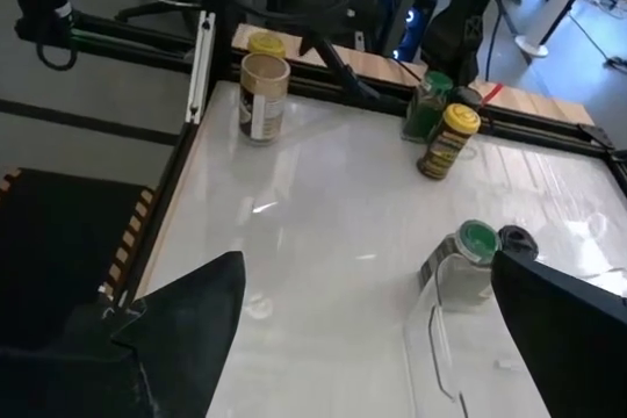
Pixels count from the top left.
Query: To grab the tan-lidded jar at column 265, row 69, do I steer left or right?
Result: Left.
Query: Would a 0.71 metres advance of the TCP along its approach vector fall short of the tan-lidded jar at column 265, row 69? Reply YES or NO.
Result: NO.
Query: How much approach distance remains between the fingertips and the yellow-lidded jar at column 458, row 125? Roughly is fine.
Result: About 0.40 metres.
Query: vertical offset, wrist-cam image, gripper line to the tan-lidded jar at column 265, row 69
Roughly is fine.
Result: Up 0.05 metres.
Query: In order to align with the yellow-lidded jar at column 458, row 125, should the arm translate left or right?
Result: Right.
